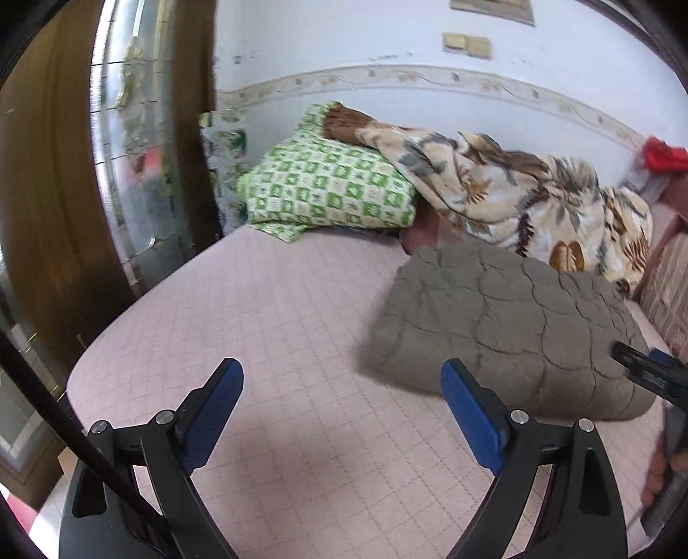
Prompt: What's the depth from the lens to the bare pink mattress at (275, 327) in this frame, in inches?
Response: 17.2 in.

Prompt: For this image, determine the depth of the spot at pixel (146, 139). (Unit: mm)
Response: 652 mm.

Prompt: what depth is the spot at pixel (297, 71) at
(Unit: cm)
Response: 78.2 cm.

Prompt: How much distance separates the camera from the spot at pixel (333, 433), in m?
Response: 0.279 m.

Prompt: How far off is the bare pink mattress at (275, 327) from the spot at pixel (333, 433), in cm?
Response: 21.6 cm.

